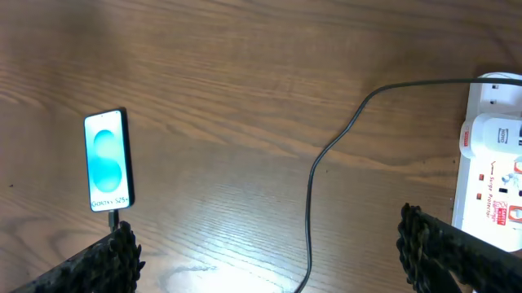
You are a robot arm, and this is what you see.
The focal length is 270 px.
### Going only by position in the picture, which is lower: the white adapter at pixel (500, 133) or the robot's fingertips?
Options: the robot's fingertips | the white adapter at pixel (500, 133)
the robot's fingertips

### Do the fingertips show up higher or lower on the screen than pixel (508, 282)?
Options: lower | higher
higher

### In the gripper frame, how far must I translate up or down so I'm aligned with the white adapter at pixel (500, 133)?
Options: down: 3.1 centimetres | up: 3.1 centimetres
down: 3.1 centimetres

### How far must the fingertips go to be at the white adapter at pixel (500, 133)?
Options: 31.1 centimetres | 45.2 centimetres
31.1 centimetres

